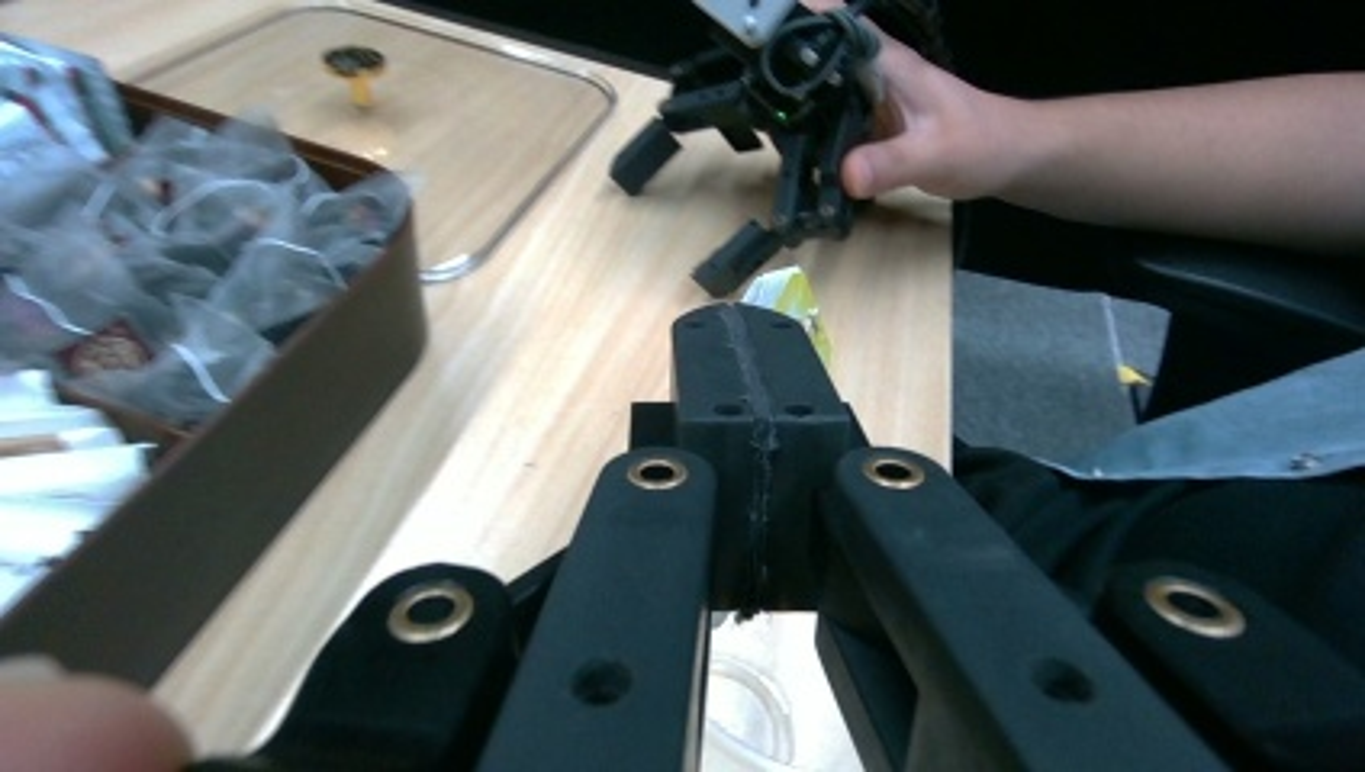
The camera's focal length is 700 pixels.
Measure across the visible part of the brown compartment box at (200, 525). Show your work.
Physical size ≈ 14.7 cm
Edges: (66, 660), (419, 307)
Size in pixels = √((419 - 66)² + (660 - 307)²) = 499 px
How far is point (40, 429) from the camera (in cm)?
17.9
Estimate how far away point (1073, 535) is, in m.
0.316
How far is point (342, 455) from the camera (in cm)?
24.9
